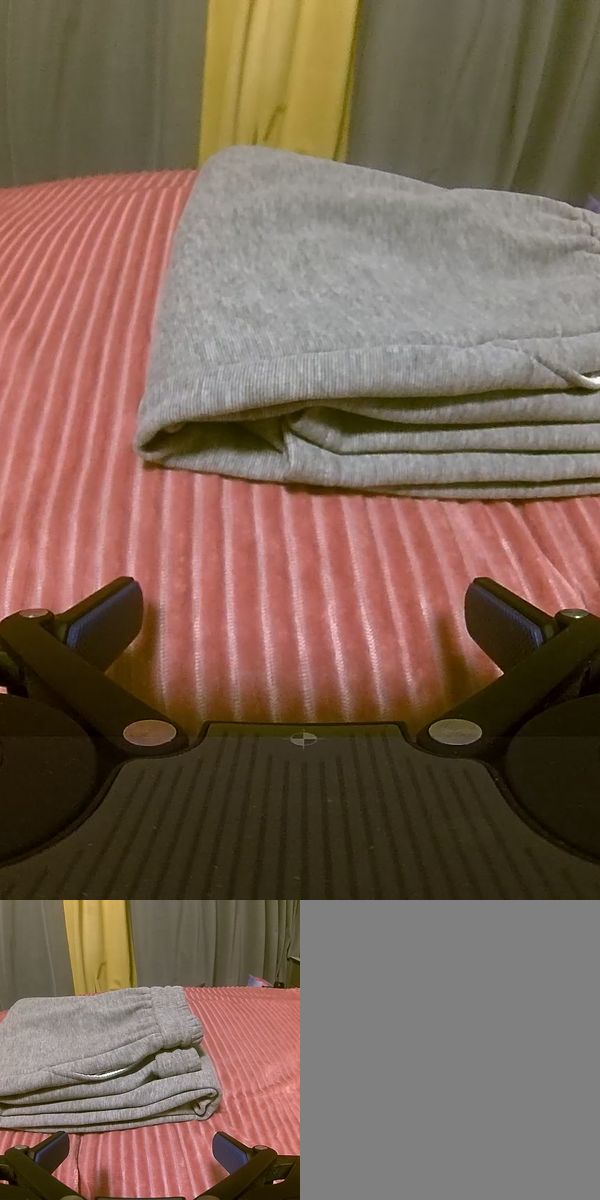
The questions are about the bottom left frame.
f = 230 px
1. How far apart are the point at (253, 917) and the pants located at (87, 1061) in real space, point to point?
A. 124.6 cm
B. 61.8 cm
A.
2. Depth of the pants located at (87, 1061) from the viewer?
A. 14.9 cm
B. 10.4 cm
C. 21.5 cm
C.
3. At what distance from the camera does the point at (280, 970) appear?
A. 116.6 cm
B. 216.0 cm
A.
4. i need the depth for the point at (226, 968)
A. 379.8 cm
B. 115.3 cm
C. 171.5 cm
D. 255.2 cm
B.
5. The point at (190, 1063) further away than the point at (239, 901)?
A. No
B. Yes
A.
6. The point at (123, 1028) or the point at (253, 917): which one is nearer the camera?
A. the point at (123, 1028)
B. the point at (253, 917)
A.
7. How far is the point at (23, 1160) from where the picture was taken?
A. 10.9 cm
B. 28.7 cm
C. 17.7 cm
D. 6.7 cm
D.
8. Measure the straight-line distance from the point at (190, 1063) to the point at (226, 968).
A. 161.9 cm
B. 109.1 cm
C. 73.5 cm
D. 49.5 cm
B.
